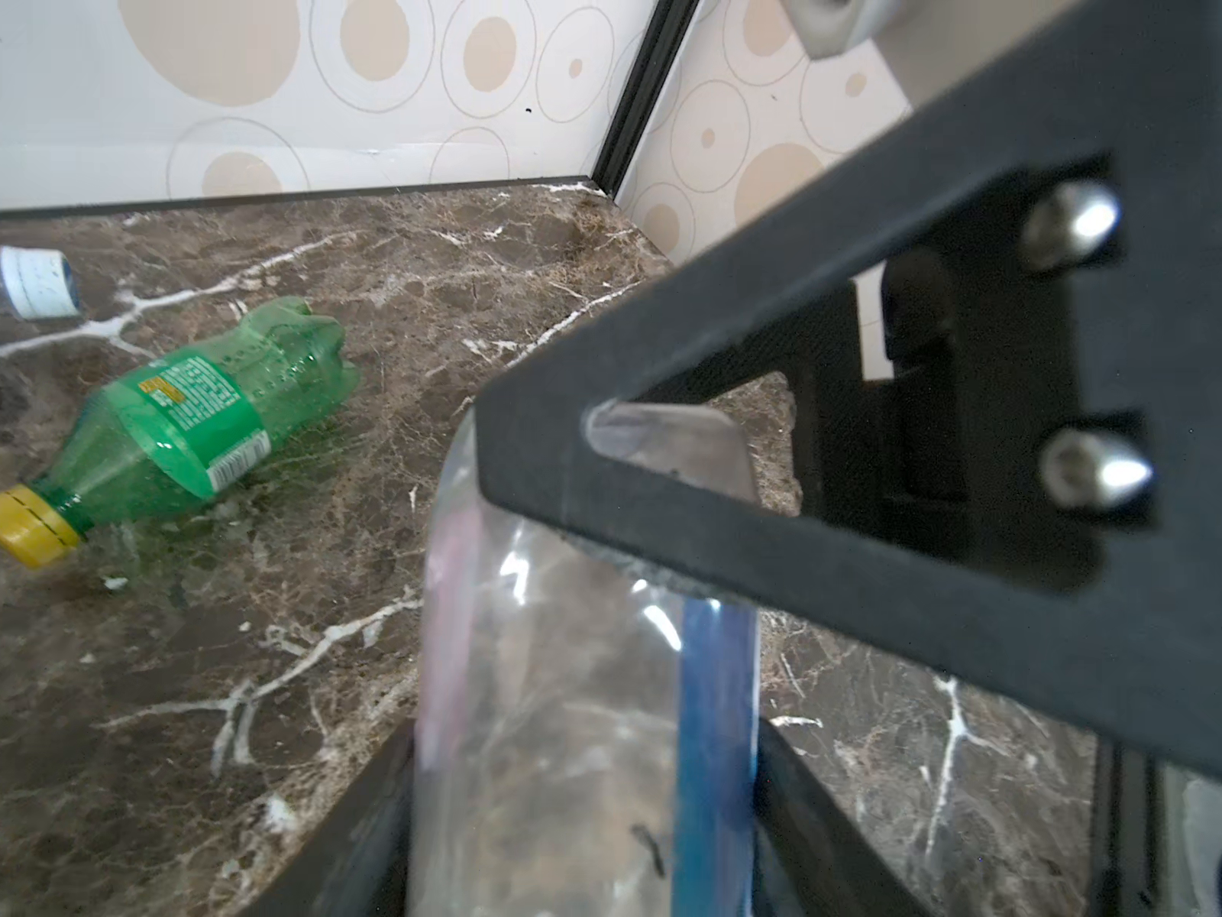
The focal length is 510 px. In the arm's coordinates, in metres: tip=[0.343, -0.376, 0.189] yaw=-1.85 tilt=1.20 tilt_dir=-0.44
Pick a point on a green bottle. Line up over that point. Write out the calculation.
Green bottle: at (173, 431)
Where the gripper would land: (578, 755)
Gap right in the image ≈ -0.139 m
Gap up in the image ≈ 0.131 m
Image right, in the arm's axes = (cos(yaw), sin(yaw)) = (cos(-1.85), sin(-1.85)) = (-0.276, -0.961)
Image up, in the arm's axes = (-sin(yaw), cos(yaw)) = (0.961, -0.276)
Move = gap right * image right + gap up * image up = -0.139 * (-0.276, -0.961) + 0.131 * (0.961, -0.276) = (0.164, 0.097) m
New position = tip + move = (0.343, -0.376) + (0.164, 0.097) = (0.507, -0.279) m
Length of the move = sqrt(0.164^2 + 0.097^2) = 0.191 m
Already lined up (within 0.02 m)? 0.191 >= 0.02, so no
